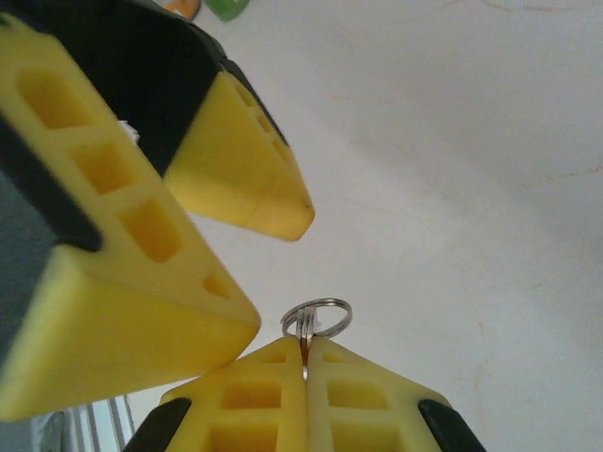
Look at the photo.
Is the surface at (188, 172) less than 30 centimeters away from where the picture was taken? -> yes
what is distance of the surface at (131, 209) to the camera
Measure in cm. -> 5.5 centimeters
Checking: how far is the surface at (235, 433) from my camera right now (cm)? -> 6.1 centimeters
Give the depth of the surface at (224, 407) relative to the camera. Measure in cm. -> 6.5 centimeters
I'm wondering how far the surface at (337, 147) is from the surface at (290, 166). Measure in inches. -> 6.0 inches
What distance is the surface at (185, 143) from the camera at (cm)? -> 13.6 centimeters
